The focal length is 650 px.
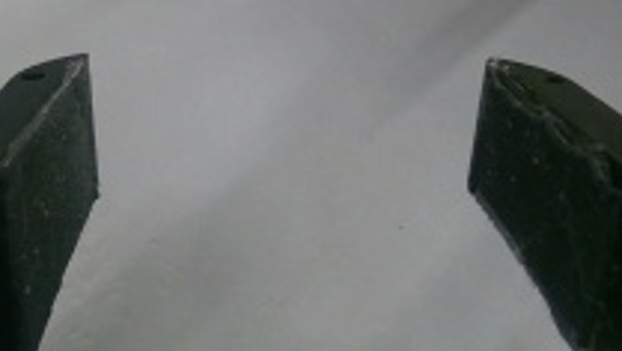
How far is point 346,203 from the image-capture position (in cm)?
15.6

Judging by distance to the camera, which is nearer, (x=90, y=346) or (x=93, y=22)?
(x=90, y=346)

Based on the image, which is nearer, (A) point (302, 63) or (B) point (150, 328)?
(B) point (150, 328)

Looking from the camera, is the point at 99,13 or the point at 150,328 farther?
the point at 99,13

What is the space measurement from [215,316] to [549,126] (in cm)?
8.0

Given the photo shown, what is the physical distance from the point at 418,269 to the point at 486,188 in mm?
45

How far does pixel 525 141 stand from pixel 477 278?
0.064 m

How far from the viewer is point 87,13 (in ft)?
0.542

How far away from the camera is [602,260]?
8.3cm

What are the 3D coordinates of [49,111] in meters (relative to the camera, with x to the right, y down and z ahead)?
(-0.035, -0.008, 0.082)

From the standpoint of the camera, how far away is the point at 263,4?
0.583 feet

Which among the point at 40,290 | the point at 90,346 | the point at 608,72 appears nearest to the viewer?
the point at 40,290

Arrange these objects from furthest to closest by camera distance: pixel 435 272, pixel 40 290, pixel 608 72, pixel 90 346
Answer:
1. pixel 608 72
2. pixel 435 272
3. pixel 90 346
4. pixel 40 290

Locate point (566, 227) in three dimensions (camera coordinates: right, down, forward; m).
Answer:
(0.033, 0.007, 0.090)

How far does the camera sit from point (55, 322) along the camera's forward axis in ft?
0.431

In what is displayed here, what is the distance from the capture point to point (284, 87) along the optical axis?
167 millimetres

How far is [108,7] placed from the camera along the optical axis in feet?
0.550

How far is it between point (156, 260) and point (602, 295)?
90 millimetres

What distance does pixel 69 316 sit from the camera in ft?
0.435

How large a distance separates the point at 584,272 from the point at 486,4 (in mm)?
125

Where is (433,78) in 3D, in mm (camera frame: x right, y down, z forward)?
(32, -27, 178)

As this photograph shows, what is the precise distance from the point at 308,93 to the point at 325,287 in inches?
2.00

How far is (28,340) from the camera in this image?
3.08 inches
